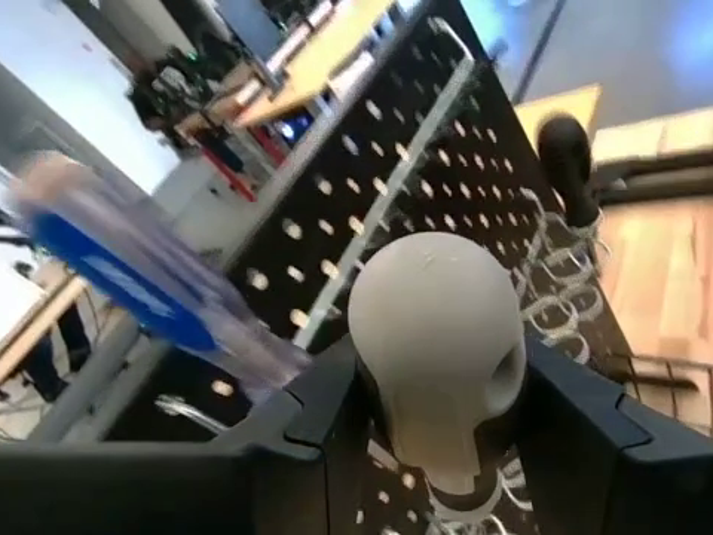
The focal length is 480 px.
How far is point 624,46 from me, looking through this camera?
2390 millimeters
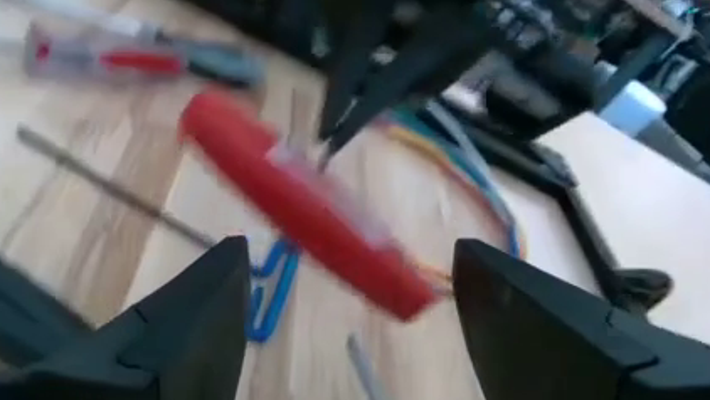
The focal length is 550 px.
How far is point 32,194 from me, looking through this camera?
259 millimeters
